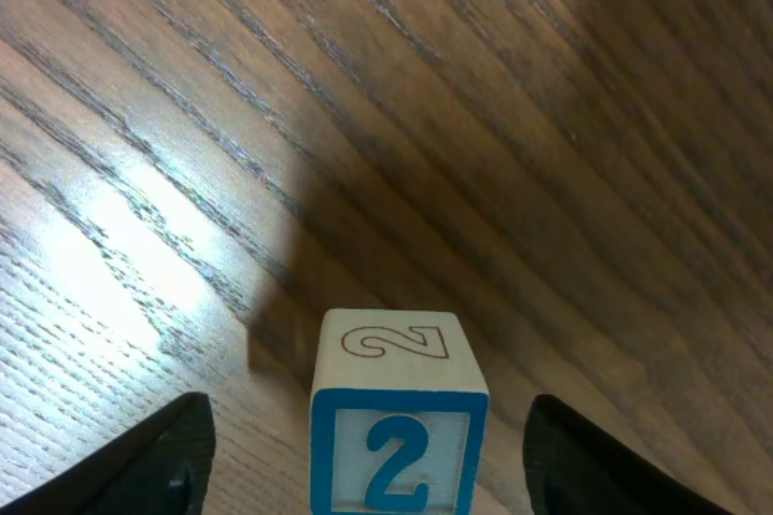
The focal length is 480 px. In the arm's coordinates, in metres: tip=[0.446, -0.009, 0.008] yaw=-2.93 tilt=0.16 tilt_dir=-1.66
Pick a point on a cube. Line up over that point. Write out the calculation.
Cube: pixel (398, 389)
Where the gripper would land: (359, 419)
Gap right in the image: about 0.006 m
Gap up in the image: about 0.016 m
Image right, in the arm's axes = (cos(yaw), sin(yaw)) = (cos(-2.93), sin(-2.93)) = (-0.978, -0.210)
Image up, in the arm's axes = (-sin(yaw), cos(yaw)) = (0.210, -0.978)
Move = gap right * image right + gap up * image up = 0.006 * (-0.978, -0.210) + 0.016 * (0.210, -0.978) = (-0.003, -0.017) m
Goal = tip + move = (0.446, -0.009) + (-0.003, -0.017) = (0.443, -0.026) m
Distance to move = sqrt((-0.003)^2 + (-0.017)^2) = 0.017 m
Lined up before the move (within 0.02 m)? 0.017 < 0.02, so yes
